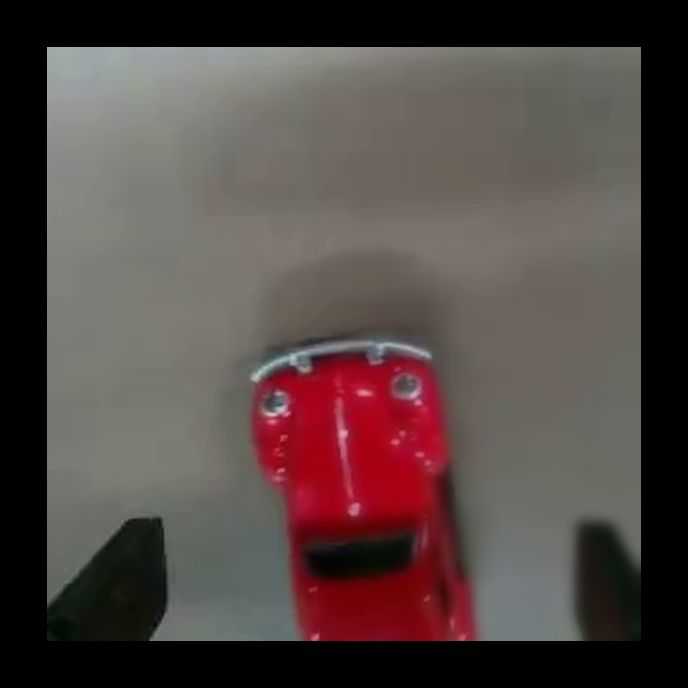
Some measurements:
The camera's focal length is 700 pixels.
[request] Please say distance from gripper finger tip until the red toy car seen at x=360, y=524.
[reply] 0.4cm
